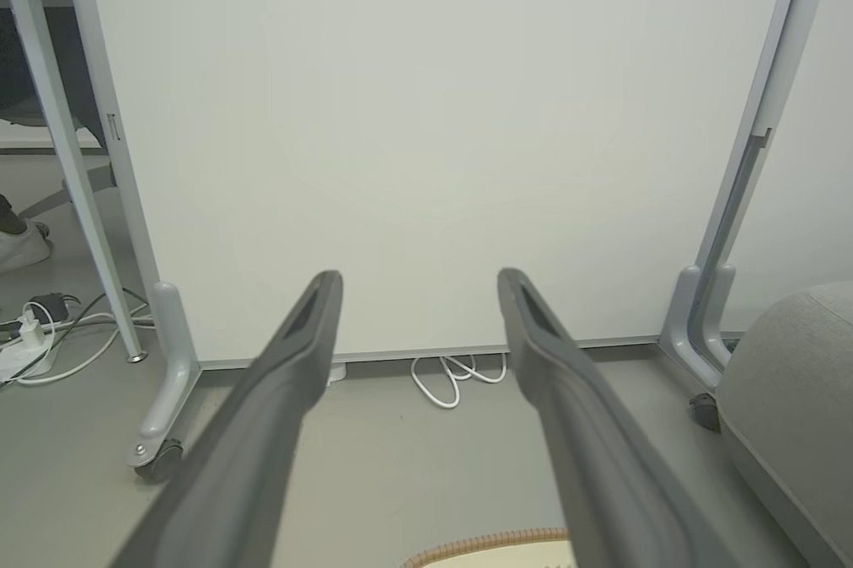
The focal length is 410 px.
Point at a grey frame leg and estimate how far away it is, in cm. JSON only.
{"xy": [172, 324], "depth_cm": 69.3}
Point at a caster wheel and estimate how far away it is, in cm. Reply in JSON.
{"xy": [157, 472], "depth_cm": 59.4}
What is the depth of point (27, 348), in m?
0.815
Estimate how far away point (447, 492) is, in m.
0.615
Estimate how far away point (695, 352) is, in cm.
84.4
